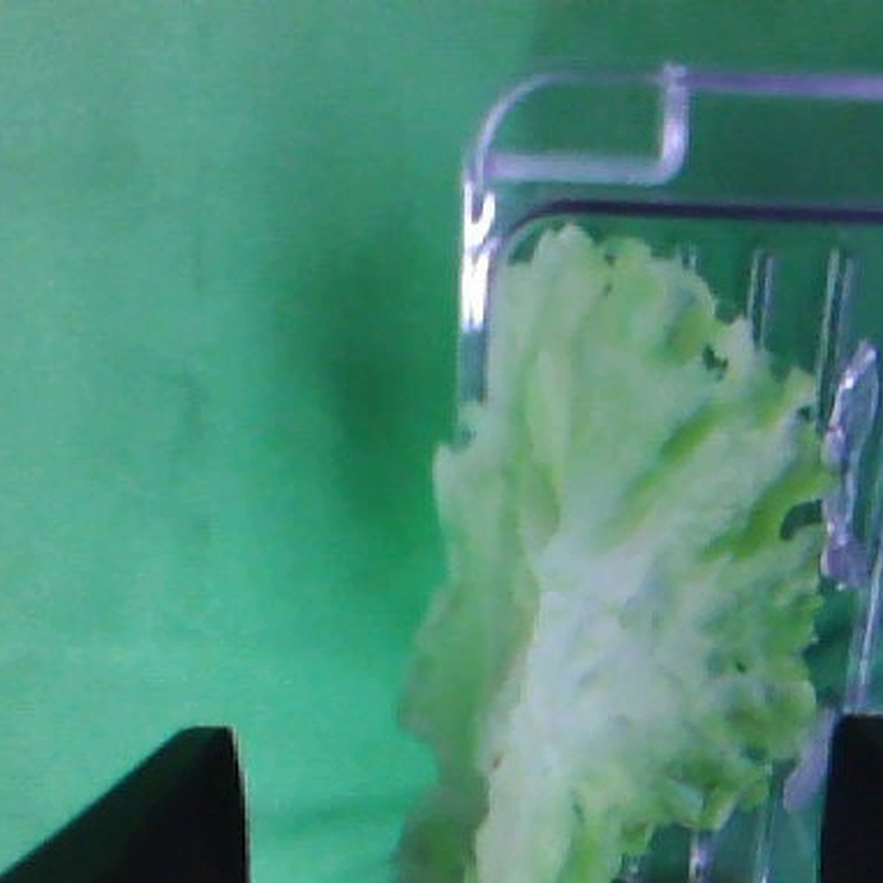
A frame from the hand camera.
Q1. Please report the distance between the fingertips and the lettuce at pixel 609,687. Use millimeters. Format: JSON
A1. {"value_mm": 54}

